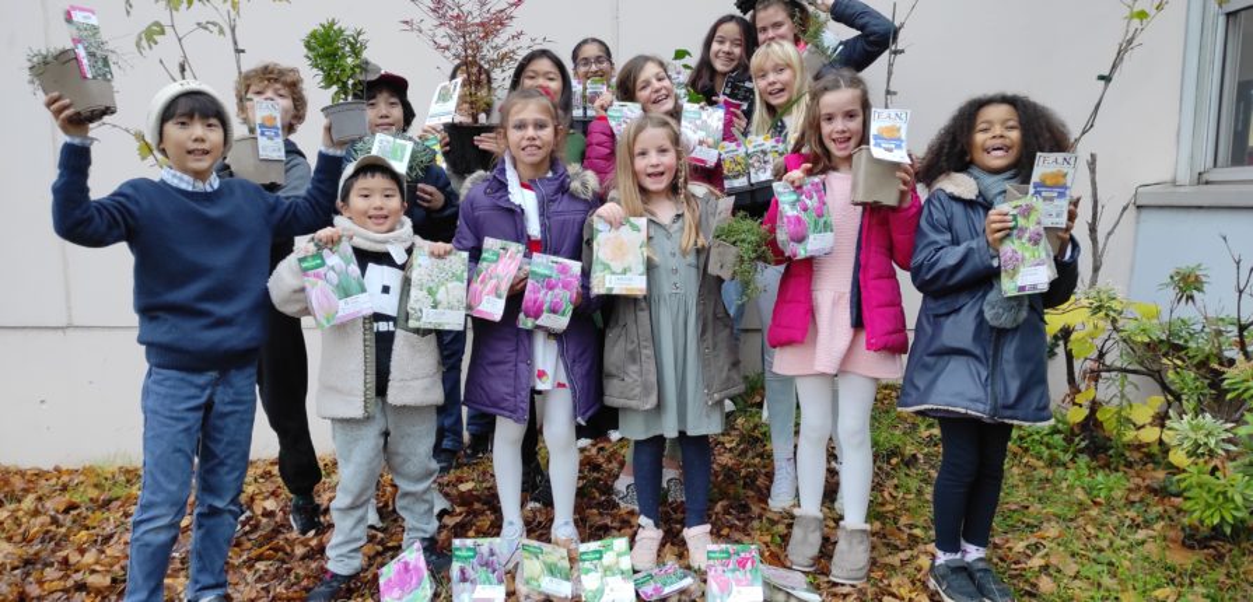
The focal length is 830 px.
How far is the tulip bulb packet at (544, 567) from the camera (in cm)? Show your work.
Edges: (526, 539), (526, 599)
Actual span ≈ 21.6 cm
Span in pixels = 599 − 539 = 60 px
Distance from the camera = focal length × actual span / span in pixels = 830 × 21.6 / 60 = 298.8 cm
